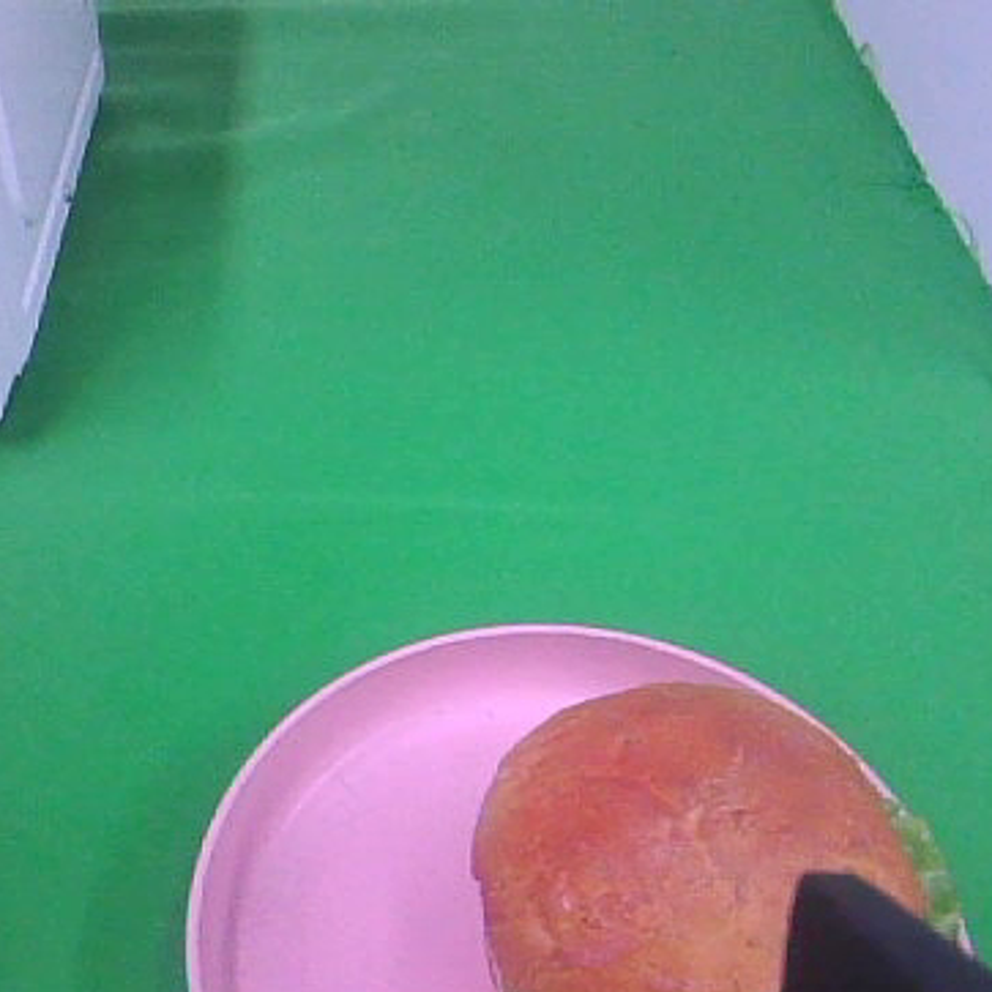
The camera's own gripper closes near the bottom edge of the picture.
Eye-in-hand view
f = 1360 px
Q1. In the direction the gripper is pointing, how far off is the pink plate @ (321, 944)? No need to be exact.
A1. 0.22 m

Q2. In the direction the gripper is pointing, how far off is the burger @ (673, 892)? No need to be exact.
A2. 0.15 m

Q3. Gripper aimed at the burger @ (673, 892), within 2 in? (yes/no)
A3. no

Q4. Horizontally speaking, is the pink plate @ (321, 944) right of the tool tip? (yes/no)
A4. no

